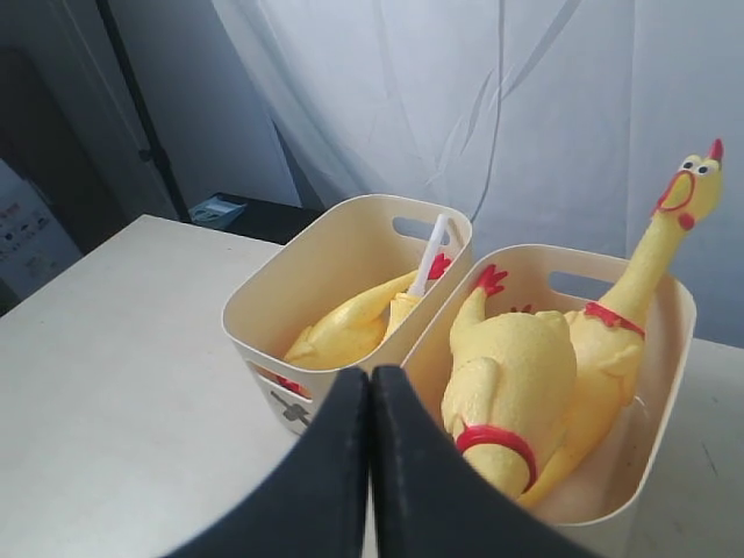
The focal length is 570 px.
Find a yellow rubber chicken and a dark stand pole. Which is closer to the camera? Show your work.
Yellow rubber chicken: at (608, 336), depth ≈ 45.1 cm
Dark stand pole: at (156, 154), depth ≈ 108.2 cm
Comparison: 45.1 < 108.2
Answer: yellow rubber chicken
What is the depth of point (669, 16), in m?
0.531
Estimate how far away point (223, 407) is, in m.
0.638
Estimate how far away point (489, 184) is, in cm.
78.5
